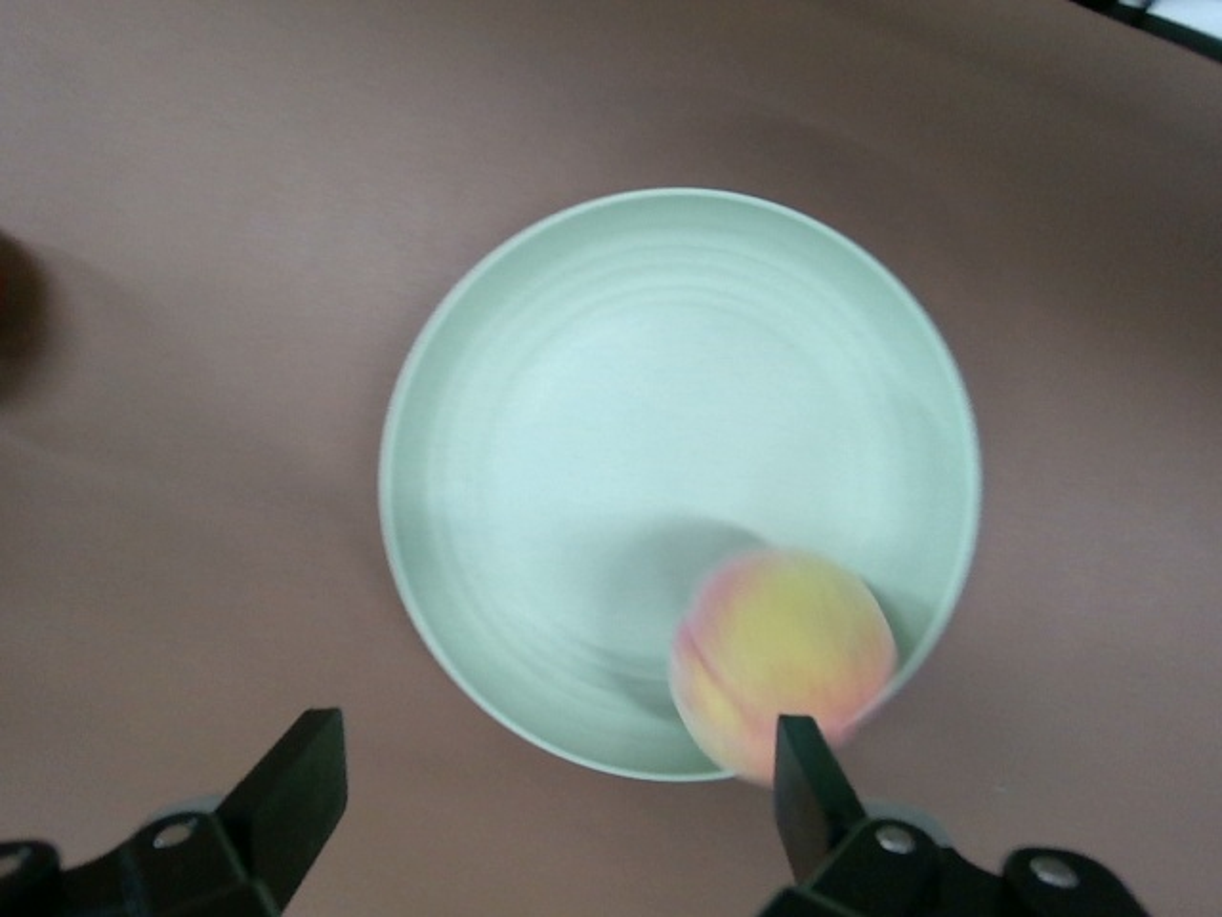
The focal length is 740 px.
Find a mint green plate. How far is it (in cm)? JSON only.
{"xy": [611, 440], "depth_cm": 30.3}
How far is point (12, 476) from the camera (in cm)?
31.3
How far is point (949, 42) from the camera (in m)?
0.296
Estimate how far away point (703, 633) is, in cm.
28.2
